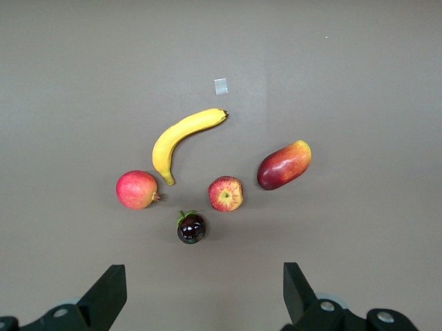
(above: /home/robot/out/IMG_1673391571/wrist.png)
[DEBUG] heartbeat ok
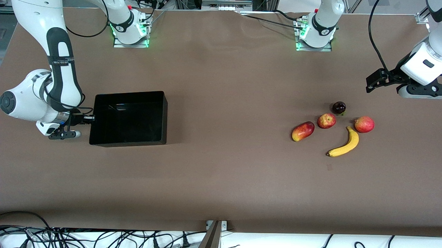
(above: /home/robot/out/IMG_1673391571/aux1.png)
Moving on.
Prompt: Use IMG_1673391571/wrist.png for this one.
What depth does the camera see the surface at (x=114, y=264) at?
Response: 0.598 m.

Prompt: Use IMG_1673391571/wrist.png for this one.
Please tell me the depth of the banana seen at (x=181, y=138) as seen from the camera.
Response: 0.534 m.

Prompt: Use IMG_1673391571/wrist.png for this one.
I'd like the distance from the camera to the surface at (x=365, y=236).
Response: 0.570 m.

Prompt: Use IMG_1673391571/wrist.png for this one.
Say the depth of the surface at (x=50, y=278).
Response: 0.609 m.

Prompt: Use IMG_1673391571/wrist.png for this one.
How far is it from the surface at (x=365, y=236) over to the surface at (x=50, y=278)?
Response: 0.712 m.

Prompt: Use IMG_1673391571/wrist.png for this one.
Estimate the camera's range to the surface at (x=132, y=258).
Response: 0.596 m.

